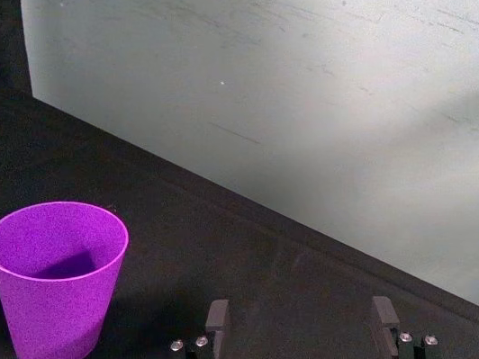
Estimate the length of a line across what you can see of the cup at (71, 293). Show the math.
Actual span ≈ 9.5 cm
Endpoints: (46, 203), (88, 353)
Span in the image = √((88 - 46)² + (353 - 203)²) = 156 px
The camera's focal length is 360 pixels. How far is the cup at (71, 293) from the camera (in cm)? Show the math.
Distance from the camera = focal length × actual span / span in the image = 360 × 9.5 / 156 = 21.9 cm
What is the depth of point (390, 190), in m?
0.681
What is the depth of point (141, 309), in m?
0.264
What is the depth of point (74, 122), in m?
0.459
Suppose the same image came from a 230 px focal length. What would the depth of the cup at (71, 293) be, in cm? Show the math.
Distance from the camera = focal length × actual span / span in the image = 230 × 9.5 / 156 = 14.0 cm
